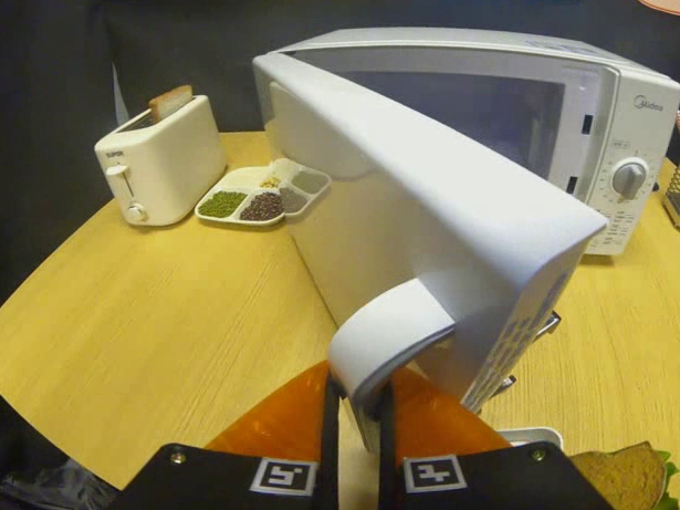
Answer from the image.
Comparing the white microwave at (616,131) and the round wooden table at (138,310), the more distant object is the round wooden table.
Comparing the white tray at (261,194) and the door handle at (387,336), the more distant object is the white tray.
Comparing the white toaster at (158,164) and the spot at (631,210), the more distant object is the white toaster at (158,164).
